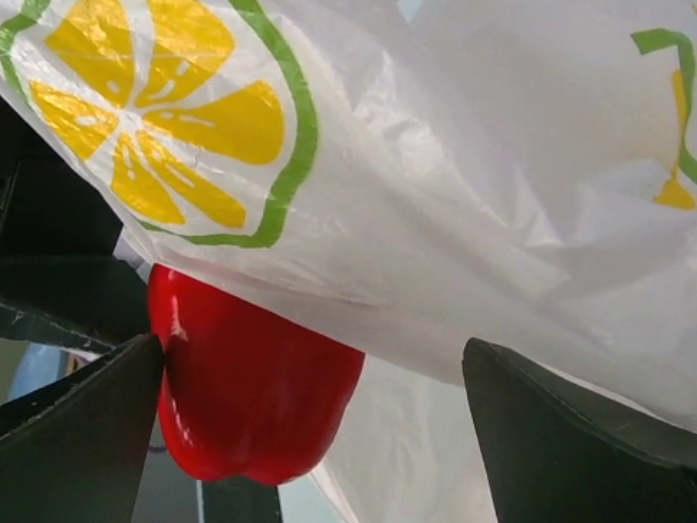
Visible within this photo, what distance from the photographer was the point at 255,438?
0.145m

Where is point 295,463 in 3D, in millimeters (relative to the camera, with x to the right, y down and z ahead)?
(-15, 54, 151)

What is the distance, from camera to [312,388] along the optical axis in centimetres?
15.0

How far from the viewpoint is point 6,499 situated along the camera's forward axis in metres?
0.070

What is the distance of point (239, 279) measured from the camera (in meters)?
0.127

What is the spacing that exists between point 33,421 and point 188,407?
6.4 centimetres

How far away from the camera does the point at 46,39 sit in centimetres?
10.2

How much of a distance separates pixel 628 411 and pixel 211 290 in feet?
0.309

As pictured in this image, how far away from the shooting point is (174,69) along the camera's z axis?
0.332 feet

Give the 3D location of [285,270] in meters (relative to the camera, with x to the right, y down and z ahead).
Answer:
(-0.014, 0.002, 0.123)

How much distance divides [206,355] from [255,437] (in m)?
0.025

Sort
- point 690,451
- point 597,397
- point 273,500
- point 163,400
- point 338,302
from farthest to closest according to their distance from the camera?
point 273,500 → point 163,400 → point 338,302 → point 597,397 → point 690,451

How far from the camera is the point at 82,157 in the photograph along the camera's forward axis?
0.113m

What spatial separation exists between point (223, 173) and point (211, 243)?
1.8 centimetres

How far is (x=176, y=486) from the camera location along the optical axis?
25.27 inches

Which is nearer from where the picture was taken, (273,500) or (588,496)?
(588,496)

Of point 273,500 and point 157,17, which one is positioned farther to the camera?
point 273,500

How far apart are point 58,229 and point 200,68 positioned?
0.126 metres

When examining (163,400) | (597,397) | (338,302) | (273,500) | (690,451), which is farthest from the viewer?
(273,500)

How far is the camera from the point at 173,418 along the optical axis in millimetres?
147

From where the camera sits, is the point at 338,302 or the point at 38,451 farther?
the point at 338,302

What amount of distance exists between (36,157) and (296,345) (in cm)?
10.9

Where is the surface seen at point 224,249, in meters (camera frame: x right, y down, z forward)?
(-0.027, -0.003, 0.119)
